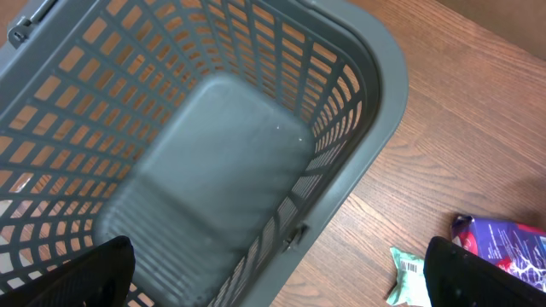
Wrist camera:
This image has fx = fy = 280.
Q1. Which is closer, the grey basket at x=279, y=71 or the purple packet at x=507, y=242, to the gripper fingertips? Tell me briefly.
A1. closer: the grey basket

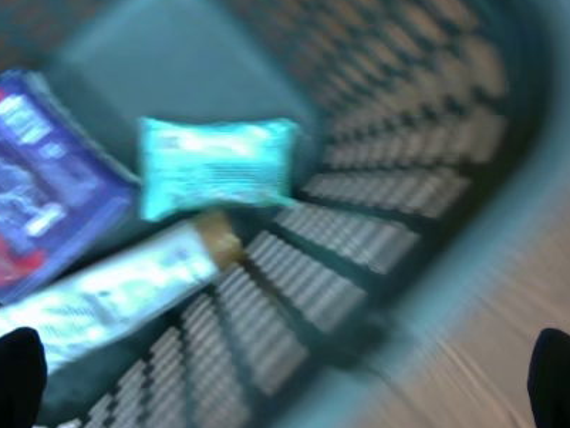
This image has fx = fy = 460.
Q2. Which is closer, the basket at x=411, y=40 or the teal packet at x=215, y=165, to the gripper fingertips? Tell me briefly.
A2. closer: the basket

